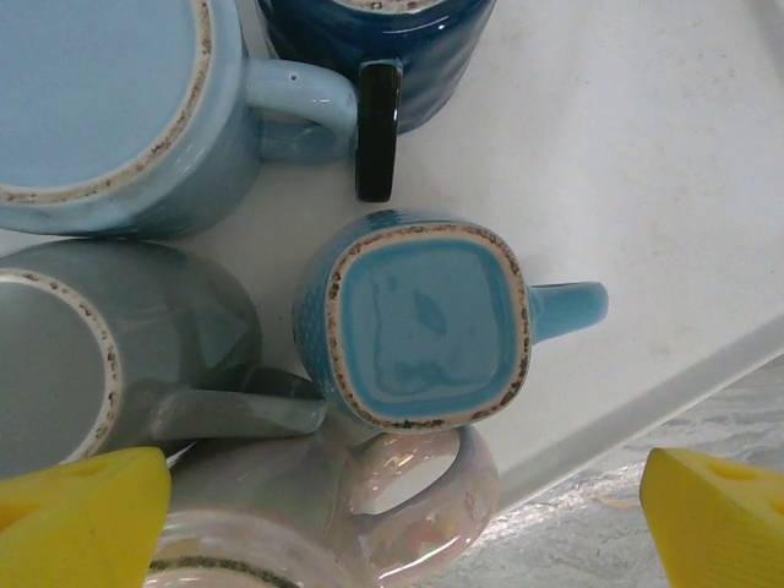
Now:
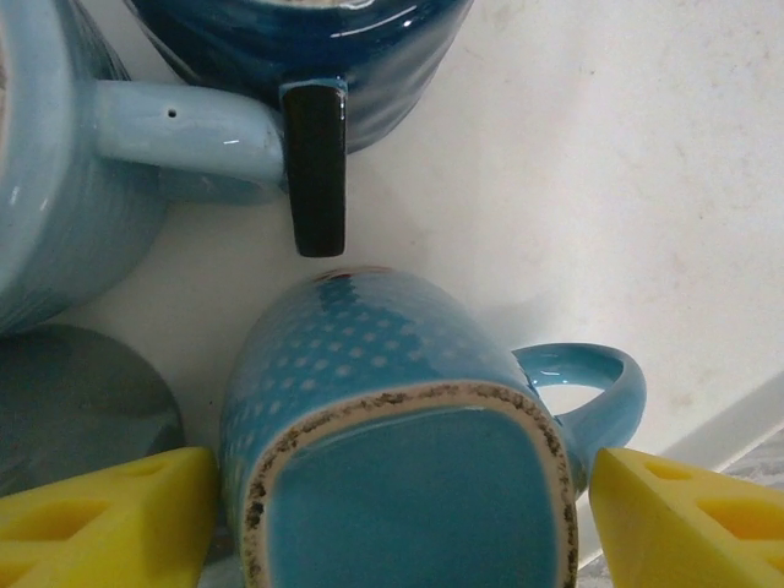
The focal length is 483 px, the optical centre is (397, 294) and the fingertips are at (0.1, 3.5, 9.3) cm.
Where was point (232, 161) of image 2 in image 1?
[324, 113]
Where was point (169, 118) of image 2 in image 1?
[292, 80]
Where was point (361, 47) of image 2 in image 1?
[413, 39]
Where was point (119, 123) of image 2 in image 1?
[262, 83]
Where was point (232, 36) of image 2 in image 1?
[331, 28]
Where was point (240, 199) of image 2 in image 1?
[314, 160]
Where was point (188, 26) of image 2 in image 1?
[308, 23]
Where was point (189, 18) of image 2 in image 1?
[310, 18]
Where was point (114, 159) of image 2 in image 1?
[253, 108]
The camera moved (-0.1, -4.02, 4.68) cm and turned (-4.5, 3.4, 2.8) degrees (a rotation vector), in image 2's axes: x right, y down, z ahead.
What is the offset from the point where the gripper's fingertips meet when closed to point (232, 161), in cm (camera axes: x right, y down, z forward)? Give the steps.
Same point in image 1: (324, 113)
Lens distortion: small
Corrected for the turn = (324, 113) rotated by (4.5, -3.4, -2.8) degrees = (281, 71)
Parallax in y = 71 - 161 = -90 px
Pixels from centre = 71 - 294 = -223 px
Depth = (focal length · move down - pixels from centre · move ahead) / parallax = (483 · (-4.02) - (-223) · 4.68) / (-90) = (-1941.66 - (-1043.64)) / (-90) = -898.02 / (-90) = 10.0 cm
Right of the camera = (x - centre x) · depth / focal length = (232 - 397) · 10.0 / 483 = -3.4 cm
Down from the camera = (y - centre y) · depth / focal length = (161 - 294) · 10.0 / 483 = -2.8 cm
From the fingertips = (right, down, depth) - fingertips = (-3.4, -2.8, 10.0) - (0.1, 3.5, 9.3) = (-3.5, -6.3, 0.7) cm
Would the fingertips close on that exact spot? no
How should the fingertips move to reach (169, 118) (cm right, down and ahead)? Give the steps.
Same point in image 1: (292, 80)
Lens distortion: small
Corrected for the turn = (292, 80) rotated by (4.5, -3.4, -2.8) degrees = (245, 36)
Parallax in y = 36 - 118 = -82 px
Pixels from centre = 36 - 294 = -258 px
Depth = (focal length · move down - pixels from centre · move ahead) / parallax = (483 · (-4.02) - (-258) · 4.68) / (-82) = (-1941.66 - (-1207.44)) / (-82) = -734.22 / (-82) = 9.0 cm
Right of the camera = (x - centre x) · depth / focal length = (169 - 397) · 9.0 / 483 = -4.2 cm
Down from the camera = (y - centre y) · depth / focal length = (118 - 294) · 9.0 / 483 = -3.3 cm
From the fingertips = (right, down, depth) - fingertips = (-4.2, -3.3, 9.0) - (0.1, 3.5, 9.3) = (-4.3, -6.8, -0.3) cm
Would the fingertips close on that exact spot? no
